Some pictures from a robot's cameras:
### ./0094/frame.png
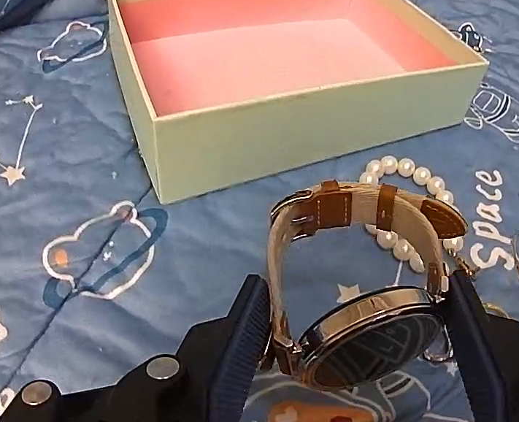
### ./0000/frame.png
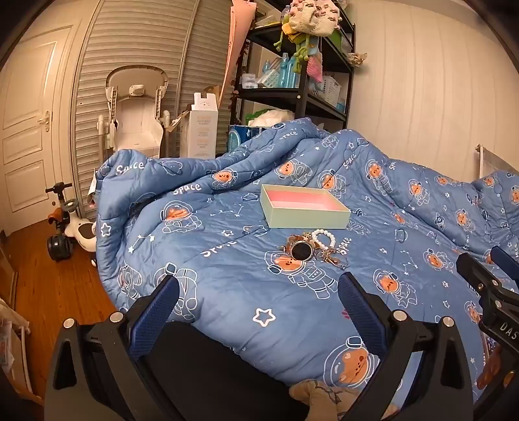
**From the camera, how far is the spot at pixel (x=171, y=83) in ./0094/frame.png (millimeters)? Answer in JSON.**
{"answer_mm": 263}

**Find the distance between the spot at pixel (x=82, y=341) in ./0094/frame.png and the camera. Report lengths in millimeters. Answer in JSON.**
{"answer_mm": 149}

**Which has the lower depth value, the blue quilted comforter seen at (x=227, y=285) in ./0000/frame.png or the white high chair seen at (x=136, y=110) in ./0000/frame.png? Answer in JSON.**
{"answer": "blue quilted comforter"}

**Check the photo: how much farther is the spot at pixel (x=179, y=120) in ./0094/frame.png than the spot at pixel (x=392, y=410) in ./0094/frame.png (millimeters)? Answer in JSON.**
{"answer_mm": 29}

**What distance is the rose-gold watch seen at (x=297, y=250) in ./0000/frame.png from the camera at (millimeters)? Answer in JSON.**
{"answer_mm": 334}

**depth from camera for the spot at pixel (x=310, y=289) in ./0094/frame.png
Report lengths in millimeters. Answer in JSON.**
{"answer_mm": 179}

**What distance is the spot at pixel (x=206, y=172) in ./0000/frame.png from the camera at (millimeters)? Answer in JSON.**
{"answer_mm": 516}

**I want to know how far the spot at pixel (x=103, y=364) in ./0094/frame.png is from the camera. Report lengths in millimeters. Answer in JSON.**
{"answer_mm": 144}

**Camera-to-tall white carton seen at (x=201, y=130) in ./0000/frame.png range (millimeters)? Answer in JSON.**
{"answer_mm": 699}

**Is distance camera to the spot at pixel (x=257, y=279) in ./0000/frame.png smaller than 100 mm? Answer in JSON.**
{"answer": false}

